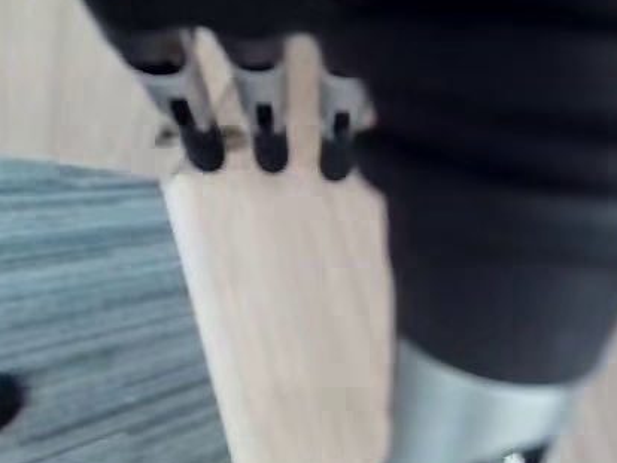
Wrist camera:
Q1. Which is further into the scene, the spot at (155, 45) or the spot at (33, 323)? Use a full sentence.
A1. Of the two, the spot at (155, 45) and the spot at (33, 323), the farther is the spot at (33, 323).

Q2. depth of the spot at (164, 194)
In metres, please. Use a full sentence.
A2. The camera sees the spot at (164, 194) at a depth of 0.656 m.

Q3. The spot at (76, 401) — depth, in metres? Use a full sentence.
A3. The estimated depth of the spot at (76, 401) from the camera is 0.528 m.

